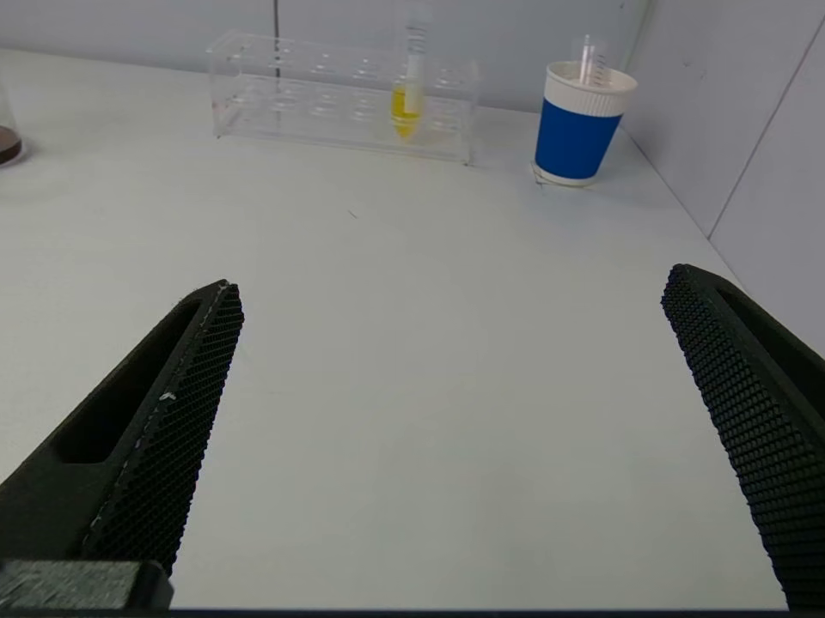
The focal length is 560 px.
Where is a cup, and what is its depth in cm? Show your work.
Location: (582, 106)
Edges: (575, 185), (590, 85)
Span in pixels = √((590 - 575)² + (185 - 85)²) = 101 px
Physical span ≈ 8.9 cm
Distance = focal length · physical span / span in pixels = 560 · 8.9 / 101 = 49.3 cm
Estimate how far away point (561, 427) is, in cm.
28.4
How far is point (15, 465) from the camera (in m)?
0.233
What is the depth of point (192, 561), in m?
0.211
